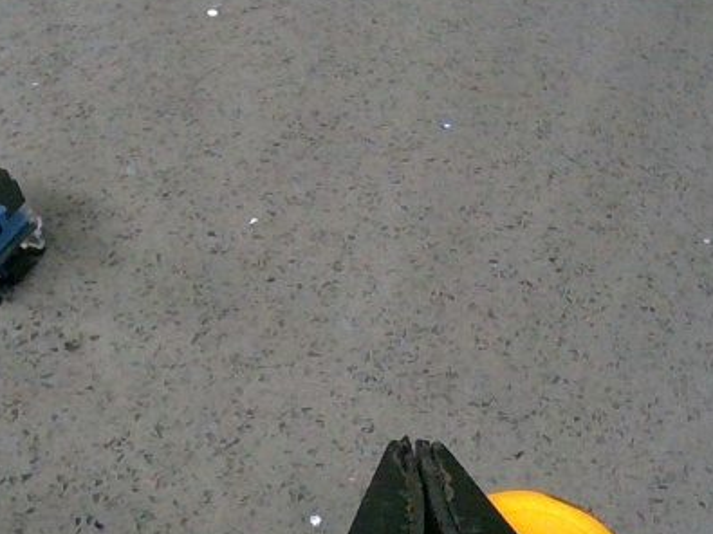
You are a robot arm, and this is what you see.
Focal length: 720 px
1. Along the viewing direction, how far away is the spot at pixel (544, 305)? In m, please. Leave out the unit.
0.256
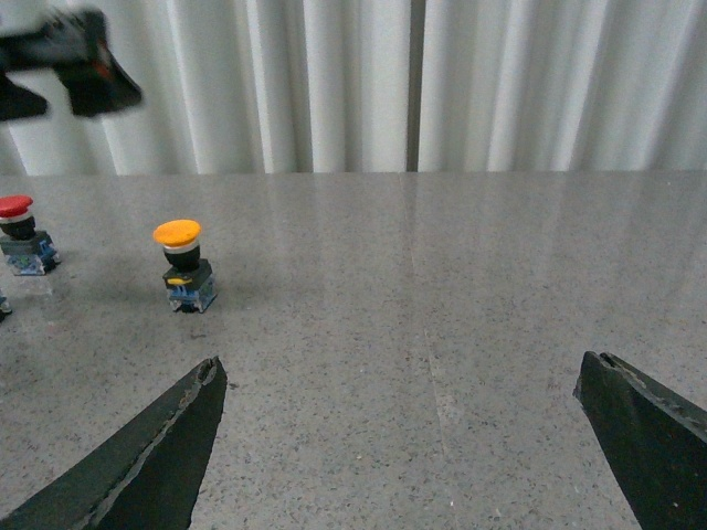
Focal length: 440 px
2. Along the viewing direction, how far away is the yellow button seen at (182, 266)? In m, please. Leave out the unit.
0.367
